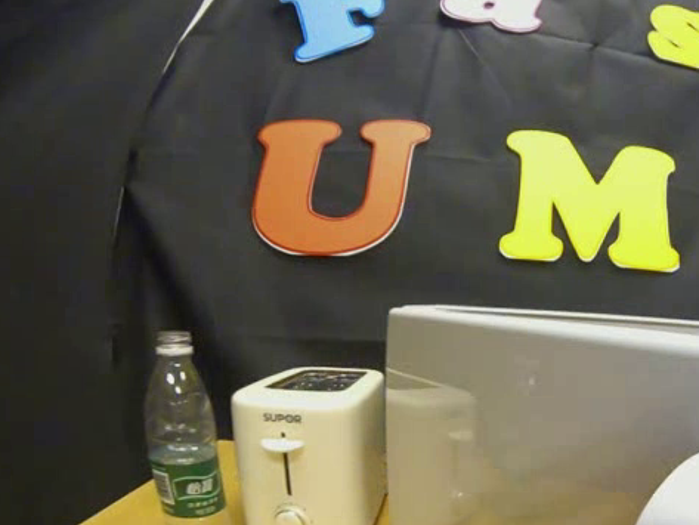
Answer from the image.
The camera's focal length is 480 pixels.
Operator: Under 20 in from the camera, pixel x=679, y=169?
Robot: no
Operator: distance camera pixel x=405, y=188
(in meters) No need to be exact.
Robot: approximately 0.81 m
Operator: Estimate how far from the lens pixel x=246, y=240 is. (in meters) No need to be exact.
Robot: approximately 0.82 m
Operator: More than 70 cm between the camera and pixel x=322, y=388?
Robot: no
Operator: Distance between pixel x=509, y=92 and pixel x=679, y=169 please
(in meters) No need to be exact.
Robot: approximately 0.38 m
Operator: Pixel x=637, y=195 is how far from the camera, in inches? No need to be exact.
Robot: approximately 30 in
